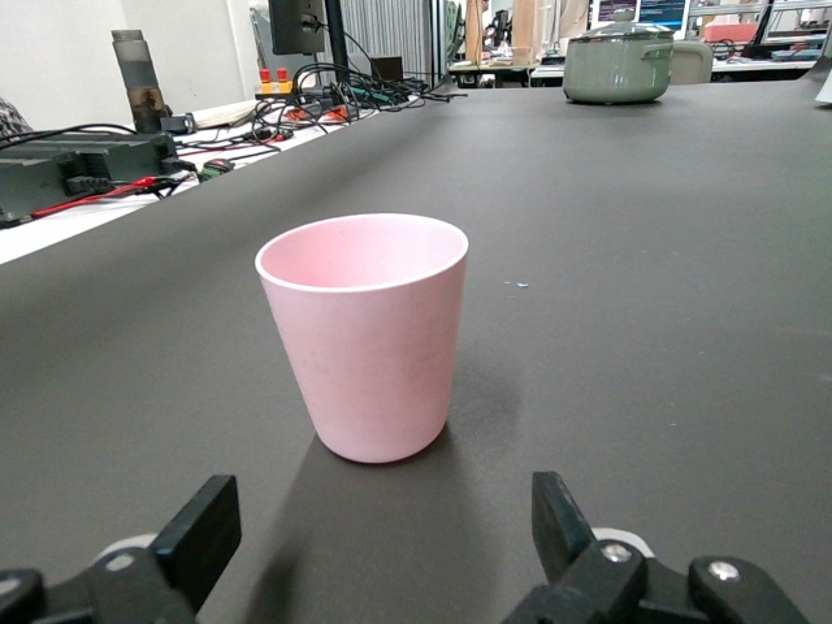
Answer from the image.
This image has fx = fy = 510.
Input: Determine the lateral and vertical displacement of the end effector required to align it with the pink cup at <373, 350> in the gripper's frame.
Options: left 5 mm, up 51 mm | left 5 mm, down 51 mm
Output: left 5 mm, up 51 mm
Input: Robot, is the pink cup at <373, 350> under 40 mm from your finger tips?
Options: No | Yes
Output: No
